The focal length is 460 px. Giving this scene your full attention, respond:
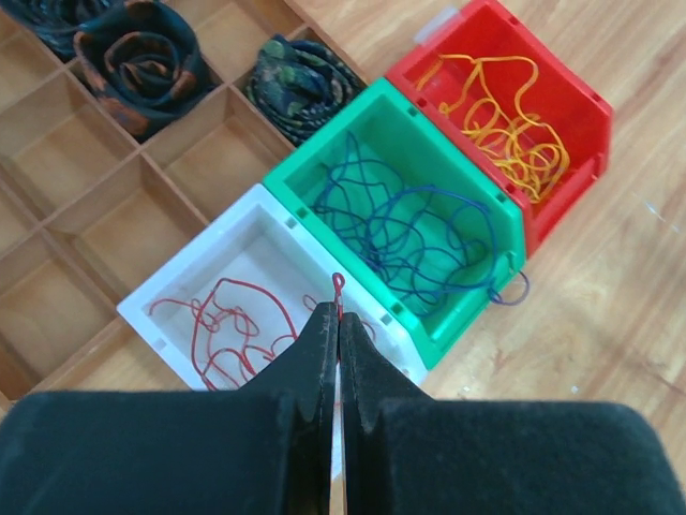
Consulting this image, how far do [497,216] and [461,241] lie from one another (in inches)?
2.33

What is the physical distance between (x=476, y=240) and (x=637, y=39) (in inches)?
11.94

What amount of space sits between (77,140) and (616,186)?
1.576ft

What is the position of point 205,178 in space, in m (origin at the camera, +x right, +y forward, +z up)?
(-0.113, 0.380, 0.065)

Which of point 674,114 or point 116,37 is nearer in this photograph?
point 116,37

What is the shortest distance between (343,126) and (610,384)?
12.45 inches

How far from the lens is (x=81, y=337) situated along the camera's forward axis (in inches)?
13.39

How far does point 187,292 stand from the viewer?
331mm

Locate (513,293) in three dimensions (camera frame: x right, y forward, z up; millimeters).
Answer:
(149, 403, -31)

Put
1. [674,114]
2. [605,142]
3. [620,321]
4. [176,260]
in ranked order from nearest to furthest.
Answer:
[176,260] → [605,142] → [620,321] → [674,114]

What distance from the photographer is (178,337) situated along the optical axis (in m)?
0.310

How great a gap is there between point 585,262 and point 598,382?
0.348 feet

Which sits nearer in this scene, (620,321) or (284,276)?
(284,276)

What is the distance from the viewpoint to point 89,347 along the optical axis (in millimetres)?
299

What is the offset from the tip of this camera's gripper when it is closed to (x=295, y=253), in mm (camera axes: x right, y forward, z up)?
(-33, 184, 23)

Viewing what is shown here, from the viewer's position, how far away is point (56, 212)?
0.313 meters

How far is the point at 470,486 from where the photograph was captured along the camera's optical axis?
0.100 ft

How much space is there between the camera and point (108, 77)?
32.9 centimetres

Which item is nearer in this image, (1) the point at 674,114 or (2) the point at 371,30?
(2) the point at 371,30

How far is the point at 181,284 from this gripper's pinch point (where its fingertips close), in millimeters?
194

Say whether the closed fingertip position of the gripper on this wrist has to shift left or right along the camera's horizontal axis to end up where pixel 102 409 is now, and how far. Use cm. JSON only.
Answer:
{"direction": "left", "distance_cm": 1.7}

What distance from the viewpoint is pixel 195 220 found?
34.2 centimetres

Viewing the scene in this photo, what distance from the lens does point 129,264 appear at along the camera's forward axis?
35.7 centimetres

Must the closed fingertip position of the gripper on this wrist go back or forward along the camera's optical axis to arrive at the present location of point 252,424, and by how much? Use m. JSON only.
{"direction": "back", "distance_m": 0.116}

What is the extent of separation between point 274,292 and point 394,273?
10.0 cm

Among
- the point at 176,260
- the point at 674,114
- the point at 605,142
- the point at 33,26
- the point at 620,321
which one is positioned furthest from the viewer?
the point at 674,114

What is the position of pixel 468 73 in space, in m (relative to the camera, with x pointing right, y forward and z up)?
(0.112, 0.414, 0.164)
